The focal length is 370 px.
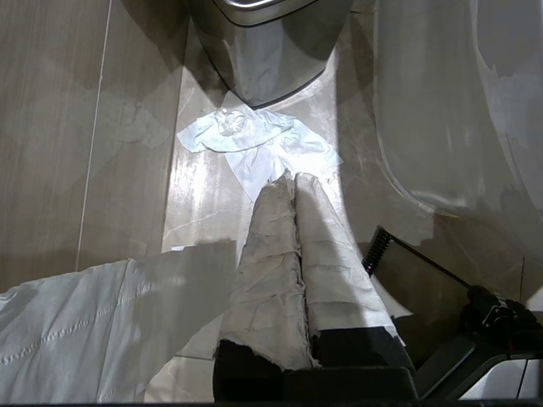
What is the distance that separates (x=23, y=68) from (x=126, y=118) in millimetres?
175

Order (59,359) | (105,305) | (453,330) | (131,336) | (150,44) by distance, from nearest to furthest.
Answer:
(59,359) < (105,305) < (131,336) < (150,44) < (453,330)

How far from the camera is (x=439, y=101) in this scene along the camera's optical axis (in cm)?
45.4

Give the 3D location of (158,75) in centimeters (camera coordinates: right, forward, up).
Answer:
(-15.8, 50.8, 17.8)

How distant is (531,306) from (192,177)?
0.600m

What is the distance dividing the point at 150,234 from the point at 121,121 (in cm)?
19.0

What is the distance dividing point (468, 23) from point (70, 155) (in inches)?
13.49

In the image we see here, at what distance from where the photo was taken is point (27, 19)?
23.7cm

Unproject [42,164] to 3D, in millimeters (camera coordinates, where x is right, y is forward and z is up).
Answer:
(-170, 266, 29)

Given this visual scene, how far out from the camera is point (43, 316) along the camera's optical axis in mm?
120

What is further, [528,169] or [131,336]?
[528,169]

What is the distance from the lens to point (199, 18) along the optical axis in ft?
1.539

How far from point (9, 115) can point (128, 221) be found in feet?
0.751

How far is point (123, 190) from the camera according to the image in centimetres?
41.9

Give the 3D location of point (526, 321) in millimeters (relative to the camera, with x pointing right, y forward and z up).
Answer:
(302, 447, -140)

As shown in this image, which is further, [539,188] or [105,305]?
[539,188]

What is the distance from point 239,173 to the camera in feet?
1.995

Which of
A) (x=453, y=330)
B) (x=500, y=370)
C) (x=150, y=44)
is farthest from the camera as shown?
(x=453, y=330)

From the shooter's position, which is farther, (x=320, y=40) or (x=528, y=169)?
(x=320, y=40)

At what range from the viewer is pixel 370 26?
63.4 centimetres

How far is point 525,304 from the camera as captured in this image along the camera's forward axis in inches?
24.48

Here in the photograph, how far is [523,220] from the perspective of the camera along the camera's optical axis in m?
0.279
